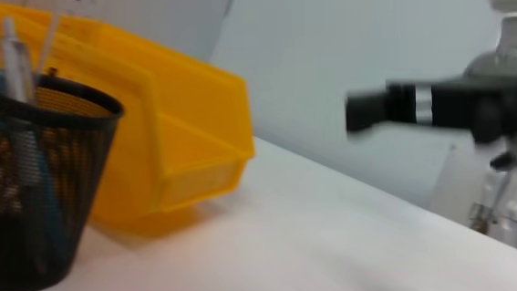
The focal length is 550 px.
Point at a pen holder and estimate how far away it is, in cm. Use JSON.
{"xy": [56, 141], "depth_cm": 29.7}
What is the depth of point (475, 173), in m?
2.39
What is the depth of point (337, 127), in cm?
85.2
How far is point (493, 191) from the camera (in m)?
2.24
